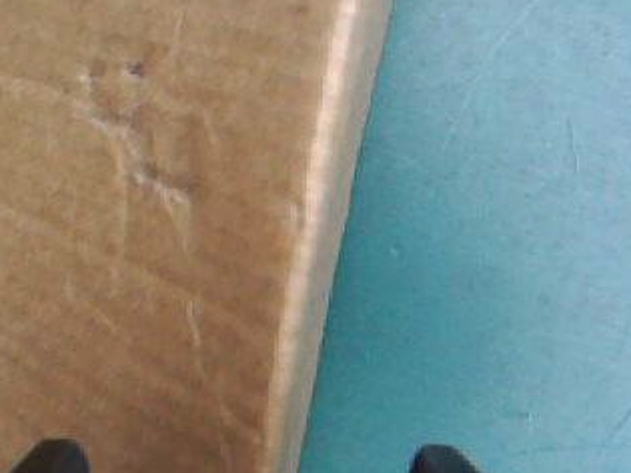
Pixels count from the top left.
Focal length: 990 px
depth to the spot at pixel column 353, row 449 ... 24 centimeters
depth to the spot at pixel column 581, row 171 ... 24 centimeters
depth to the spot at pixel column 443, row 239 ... 24 centimeters
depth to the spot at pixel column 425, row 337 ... 24 centimeters
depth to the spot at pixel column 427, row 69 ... 24 centimeters
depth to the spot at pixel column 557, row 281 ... 24 centimeters
